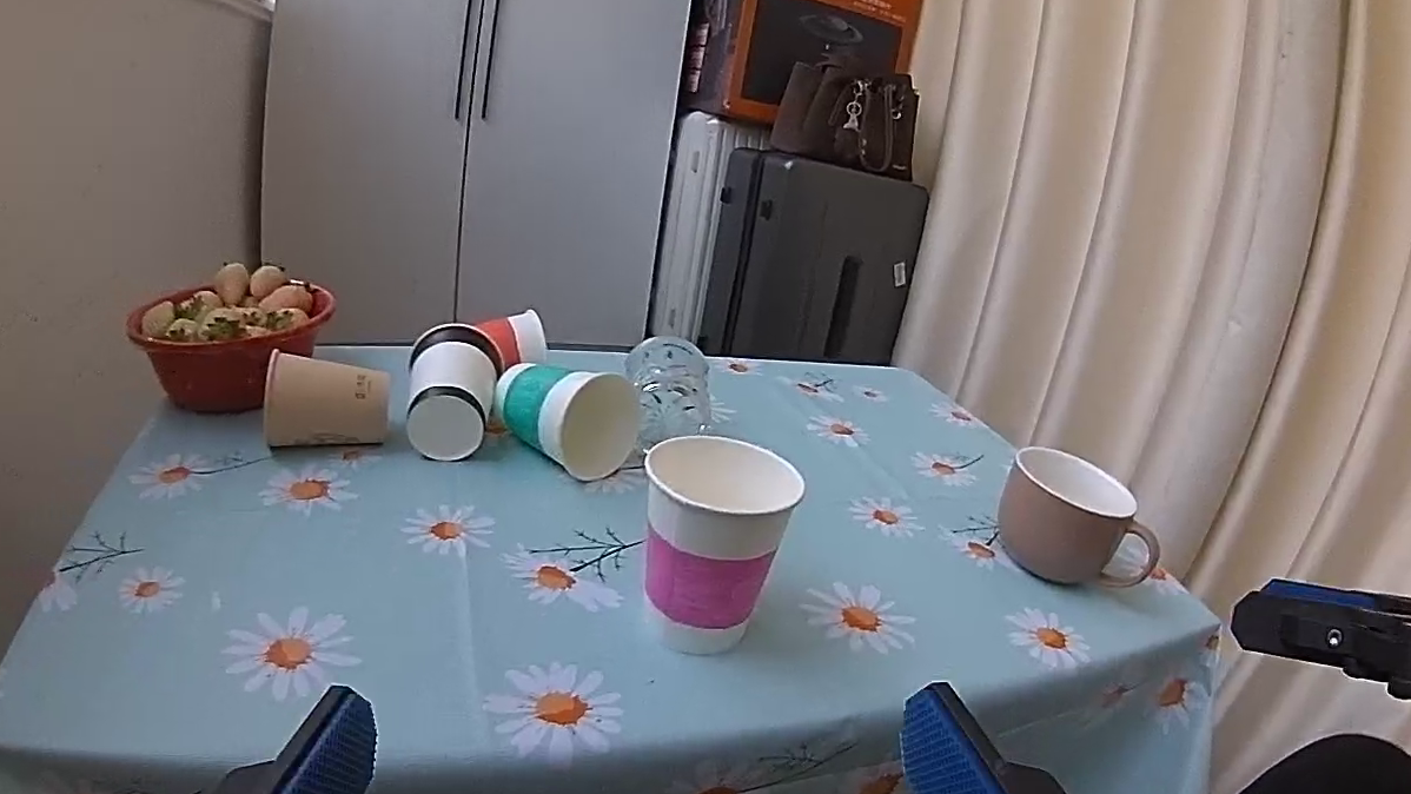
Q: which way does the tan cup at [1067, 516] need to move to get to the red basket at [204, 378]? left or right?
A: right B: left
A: B: left
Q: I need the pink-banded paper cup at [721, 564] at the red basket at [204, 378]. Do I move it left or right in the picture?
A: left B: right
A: A: left
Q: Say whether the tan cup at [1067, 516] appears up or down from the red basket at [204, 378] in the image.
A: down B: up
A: A: down
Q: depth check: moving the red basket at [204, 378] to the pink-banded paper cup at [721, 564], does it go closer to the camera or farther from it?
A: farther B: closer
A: B: closer
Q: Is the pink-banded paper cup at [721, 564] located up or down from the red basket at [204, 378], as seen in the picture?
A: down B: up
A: A: down
